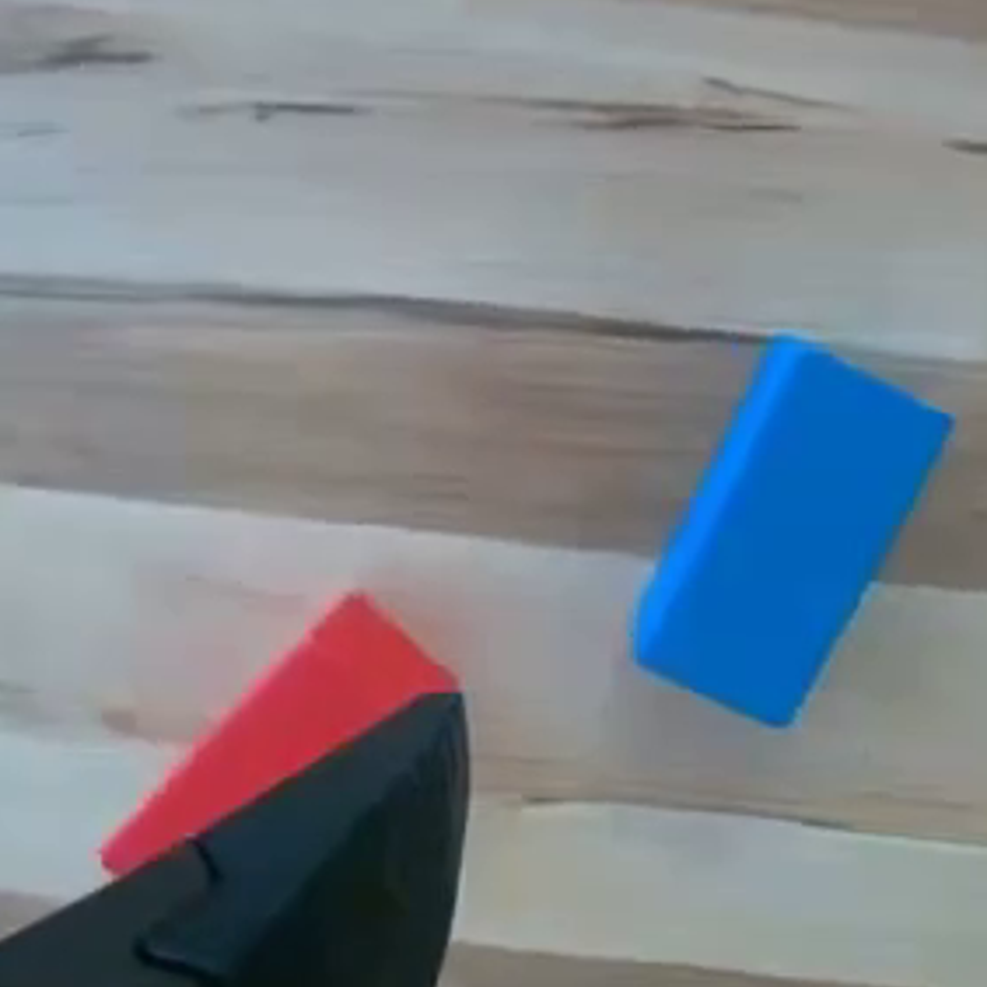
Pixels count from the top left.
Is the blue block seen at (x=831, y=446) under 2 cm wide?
No
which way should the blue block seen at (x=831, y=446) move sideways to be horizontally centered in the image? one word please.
Left
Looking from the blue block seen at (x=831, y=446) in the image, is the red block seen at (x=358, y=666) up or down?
Down
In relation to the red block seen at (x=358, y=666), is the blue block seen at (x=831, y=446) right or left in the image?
Right
